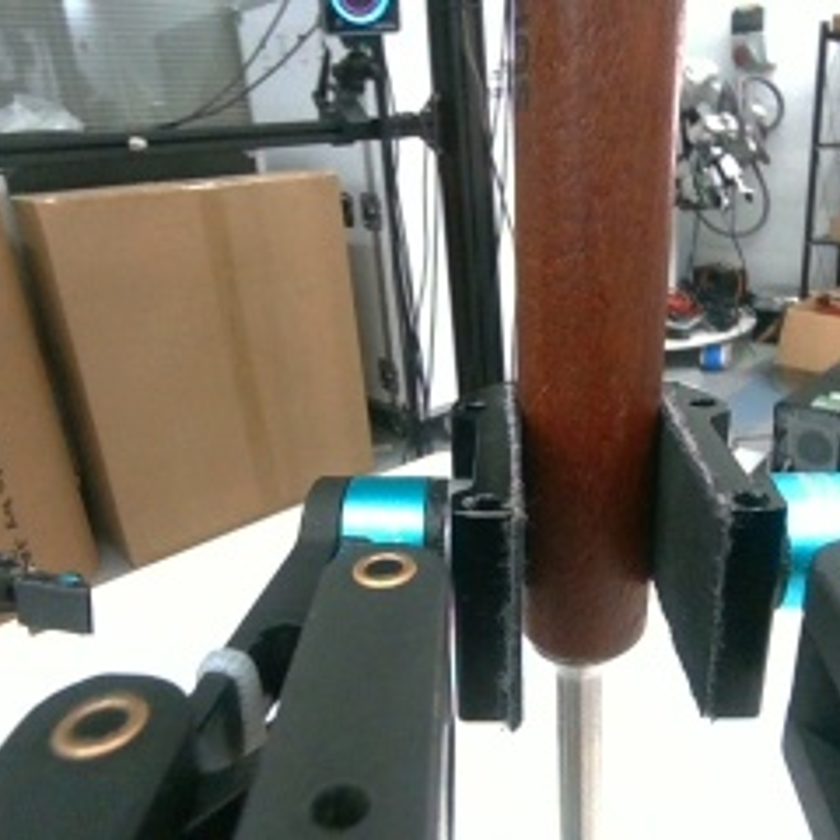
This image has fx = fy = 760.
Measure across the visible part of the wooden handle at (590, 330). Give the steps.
Real span: about 1.7 cm
Edge pixels: (520, 328), (663, 334)
Span in the image = sqrt((663 - 520)^2 + (334 - 328)^2) = 143 px
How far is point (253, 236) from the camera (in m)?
1.891
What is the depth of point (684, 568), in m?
0.088
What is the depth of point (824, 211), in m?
3.247
